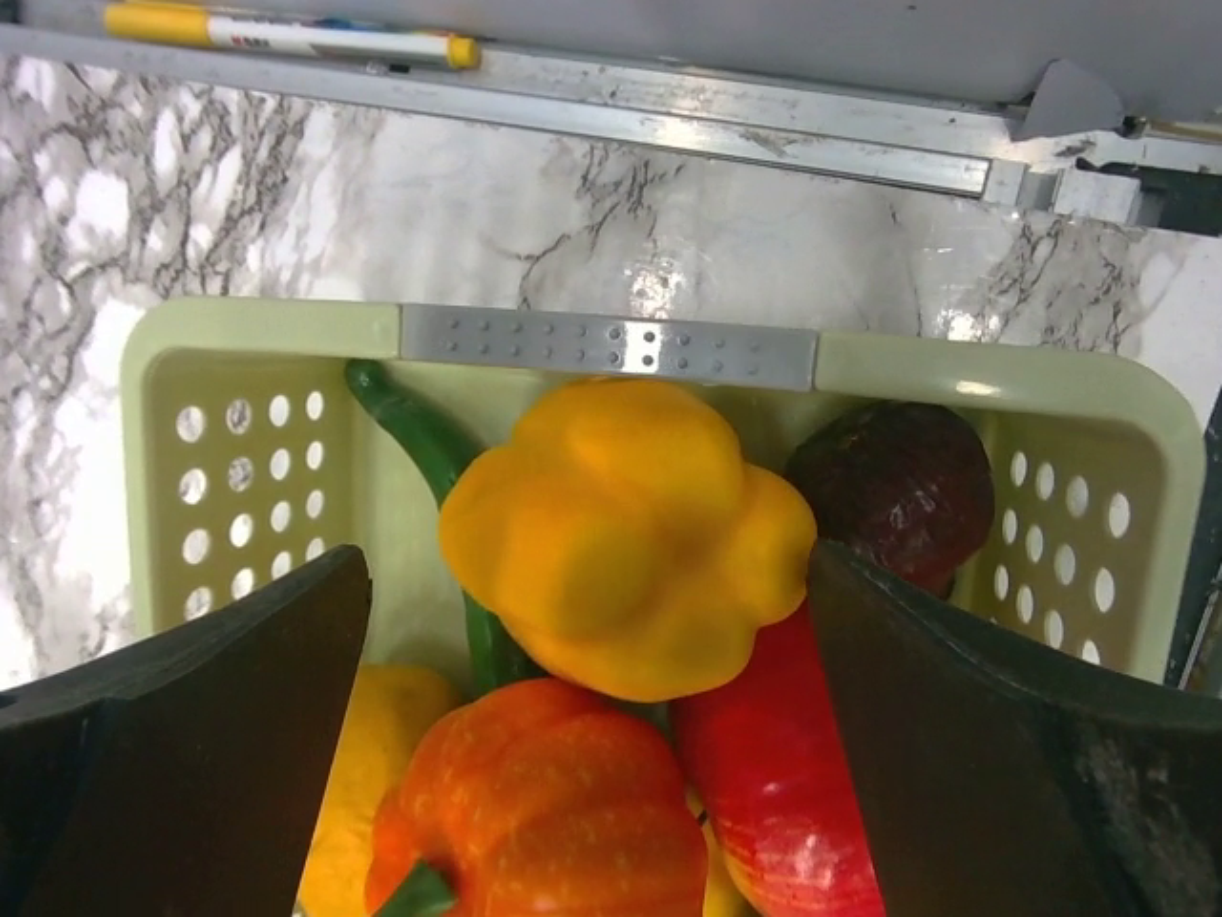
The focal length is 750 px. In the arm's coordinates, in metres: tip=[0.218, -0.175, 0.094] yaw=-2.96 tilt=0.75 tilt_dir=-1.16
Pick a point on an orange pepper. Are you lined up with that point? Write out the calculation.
Orange pepper: pixel (545, 805)
Where the gripper would land if it went straight down: (585, 561)
Gap right in the picture ≈ -0.006 m
Gap up in the picture ≈ -0.046 m
Picture right, in the arm's axes = (cos(yaw), sin(yaw)) = (cos(-2.96), sin(-2.96)) = (-0.984, -0.181)
Picture up, in the arm's axes = (-sin(yaw), cos(yaw)) = (0.181, -0.984)
Move = gap right · picture right + gap up · picture up = -0.006 · (-0.984, -0.181) + (-0.046) · (0.181, -0.984) = (-0.002, 0.046) m
Target = tip + move = (0.218, -0.175) + (-0.002, 0.046) = (0.216, -0.129) m
Length of the move = √((-0.002)² + 0.046²) = 0.046 m
Lined up (within 0.02 m)? 0.046 ≥ 0.02, so no
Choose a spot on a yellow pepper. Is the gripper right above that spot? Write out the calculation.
Yellow pepper: pixel (621, 526)
Where the gripper would land if it went straight down: (585, 561)
Gap right in the picture ≈ 0.009 m
Gap up in the picture ≈ 0.010 m
Picture right, in the arm's axes = (cos(yaw), sin(yaw)) = (cos(-2.96), sin(-2.96)) = (-0.984, -0.181)
Picture up, in the arm's axes = (-sin(yaw), cos(yaw)) = (0.181, -0.984)
Move = gap right · picture right + gap up · picture up = 0.009 · (-0.984, -0.181) + 0.010 · (0.181, -0.984) = (-0.007, -0.011) m
Target = tip + move = (0.218, -0.175) + (-0.007, -0.011) = (0.211, -0.186) m
Length of the move = √((-0.007)² + (-0.011)²) = 0.013 m
Lined up (within 0.02 m)? 0.013 < 0.02, so yes
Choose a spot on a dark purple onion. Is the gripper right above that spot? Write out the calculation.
Dark purple onion: pixel (898, 488)
Where the gripper would land if it went straight down: (585, 561)
Gap right in the picture ≈ 0.063 m
Gap up in the picture ≈ 0.011 m
Picture right, in the arm's axes = (cos(yaw), sin(yaw)) = (cos(-2.96), sin(-2.96)) = (-0.984, -0.181)
Picture up, in the arm's axes = (-sin(yaw), cos(yaw)) = (0.181, -0.984)
Move = gap right · picture right + gap up · picture up = 0.063 · (-0.984, -0.181) + 0.011 · (0.181, -0.984) = (-0.060, -0.022) m
Target = tip + move = (0.218, -0.175) + (-0.060, -0.022) = (0.158, -0.197) m
Length of the move = √((-0.060)² + (-0.022)²) = 0.064 m
Lined up (within 0.02 m)? 0.064 ≥ 0.02, so no
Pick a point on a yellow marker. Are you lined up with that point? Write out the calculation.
Yellow marker: pixel (289, 31)
Where the gripper would land if it went straight down: (585, 561)
Gap right in the picture ≈ -0.131 m
Gap up in the picture ≈ 0.154 m
Picture right, in the arm's axes = (cos(yaw), sin(yaw)) = (cos(-2.96), sin(-2.96)) = (-0.984, -0.181)
Picture up, in the arm's axes = (-sin(yaw), cos(yaw)) = (0.181, -0.984)
Move = gap right · picture right + gap up · picture up = -0.131 · (-0.984, -0.181) + 0.154 · (0.181, -0.984) = (0.157, -0.128) m
Target = tip + move = (0.218, -0.175) + (0.157, -0.128) = (0.375, -0.303) m
Length of the move = √(0.157² + (-0.128)²) = 0.203 m
Lined up (within 0.02 m)? 0.203 ≥ 0.02, so no
